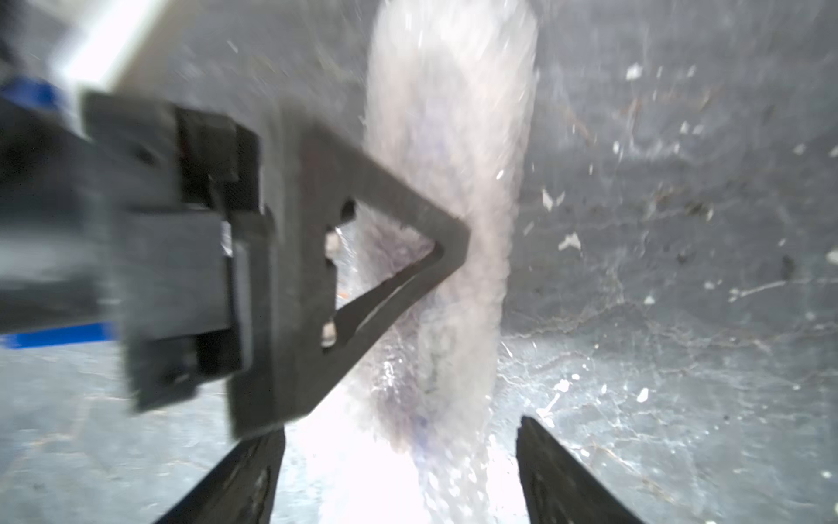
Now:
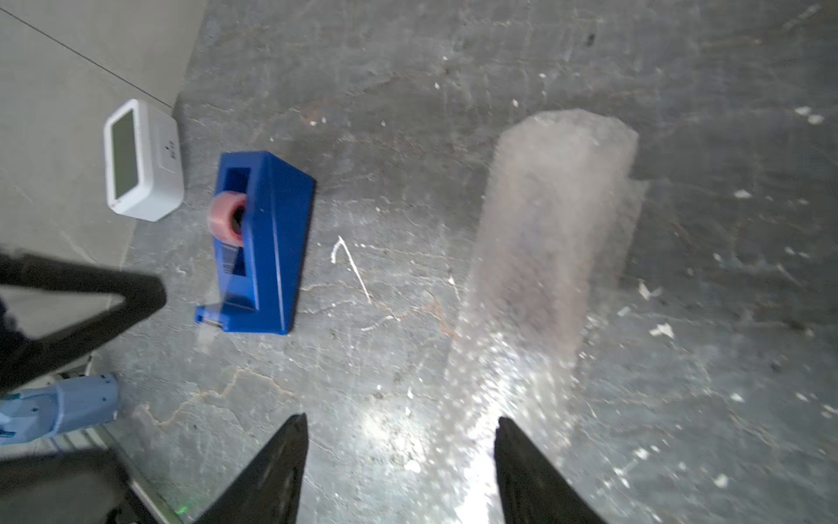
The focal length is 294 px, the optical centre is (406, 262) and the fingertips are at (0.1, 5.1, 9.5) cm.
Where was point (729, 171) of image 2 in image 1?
[618, 50]
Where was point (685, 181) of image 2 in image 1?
[577, 67]
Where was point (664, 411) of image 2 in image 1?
[580, 333]
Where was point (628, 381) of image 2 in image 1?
[541, 307]
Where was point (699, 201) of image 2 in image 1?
[592, 89]
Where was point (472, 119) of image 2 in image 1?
[338, 24]
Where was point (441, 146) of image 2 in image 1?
[306, 67]
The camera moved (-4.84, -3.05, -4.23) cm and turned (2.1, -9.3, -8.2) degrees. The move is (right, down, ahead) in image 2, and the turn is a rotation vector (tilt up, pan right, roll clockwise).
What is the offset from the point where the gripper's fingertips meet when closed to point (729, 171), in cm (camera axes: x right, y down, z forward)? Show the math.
Same point in image 1: (618, 50)
Lens distortion: small
Corrected for the turn = (618, 50) rotated by (-2.1, 9.3, 8.2) degrees = (727, 75)
Parallax in y = 75 − 171 = -96 px
Pixels from centre = 75 − 262 = -187 px
Depth = (focal length × move down − pixels from centre × move ahead) / parallax = (294 × (-3.05) − (-187) × (-4.23)) / (-96) = (-896.7 − 791.01) / (-96) = -1687.71 / (-96) = 17.6 cm
Right of the camera ≈ 19.4 cm
Down from the camera ≈ -5.1 cm
Offset = (right, down, depth) − fingertips = (19.4, -5.1, 17.6) − (0.1, 5.1, 9.5) = (19.3, -10.2, 8.1) cm
Between the fingers? no
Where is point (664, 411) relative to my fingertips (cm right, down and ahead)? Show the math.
Same point in image 1: (580, 333)
Lens distortion: small, but non-square pixels can throw off triangulation
Estimated depth ≈ 18.2 cm
Right of the camera ≈ 16.1 cm
Down from the camera ≈ 8.6 cm
Offset = (right, down, depth) − fingertips = (16.1, 8.6, 18.2) − (0.1, 5.1, 9.5) = (16.0, 3.5, 8.7) cm
Between the fingers? no
